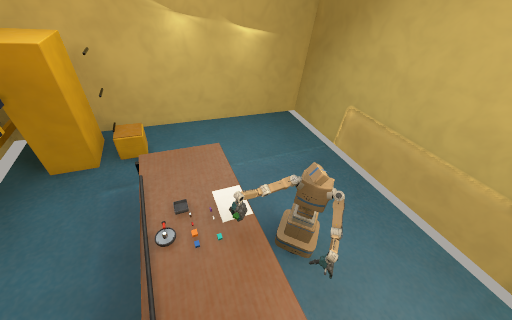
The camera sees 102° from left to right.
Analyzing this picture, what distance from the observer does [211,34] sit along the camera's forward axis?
401.6 centimetres

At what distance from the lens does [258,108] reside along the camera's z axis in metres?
5.48

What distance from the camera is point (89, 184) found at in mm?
3201

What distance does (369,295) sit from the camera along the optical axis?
7.757ft

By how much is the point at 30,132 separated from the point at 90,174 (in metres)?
0.90

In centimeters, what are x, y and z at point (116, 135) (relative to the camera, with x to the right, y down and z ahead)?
(-231.0, -40.6, 346.7)

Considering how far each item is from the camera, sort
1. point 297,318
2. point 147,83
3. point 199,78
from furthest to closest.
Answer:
point 199,78, point 147,83, point 297,318

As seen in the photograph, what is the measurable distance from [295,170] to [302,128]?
65.43 inches

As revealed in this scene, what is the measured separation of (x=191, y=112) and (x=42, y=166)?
271.3cm

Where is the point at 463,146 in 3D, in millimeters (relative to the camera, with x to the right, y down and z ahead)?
(2663, -173, 2687)

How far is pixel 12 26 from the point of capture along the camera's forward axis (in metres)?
2.97

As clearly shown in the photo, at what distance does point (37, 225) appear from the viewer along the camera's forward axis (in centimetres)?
262.1

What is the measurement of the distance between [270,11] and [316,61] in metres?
1.46

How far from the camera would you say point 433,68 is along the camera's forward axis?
111.31 inches

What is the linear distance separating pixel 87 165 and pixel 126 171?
0.59m

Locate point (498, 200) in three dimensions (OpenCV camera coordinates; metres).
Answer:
(2.875, 0.480, 2.482)

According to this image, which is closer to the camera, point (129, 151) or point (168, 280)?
point (168, 280)

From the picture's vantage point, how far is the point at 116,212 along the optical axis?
9.420 feet

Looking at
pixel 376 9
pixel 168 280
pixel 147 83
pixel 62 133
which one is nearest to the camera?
pixel 168 280

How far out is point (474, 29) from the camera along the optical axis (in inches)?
94.78

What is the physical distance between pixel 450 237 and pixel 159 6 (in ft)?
18.80

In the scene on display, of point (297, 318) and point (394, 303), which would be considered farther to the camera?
point (394, 303)

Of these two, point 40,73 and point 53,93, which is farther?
point 53,93
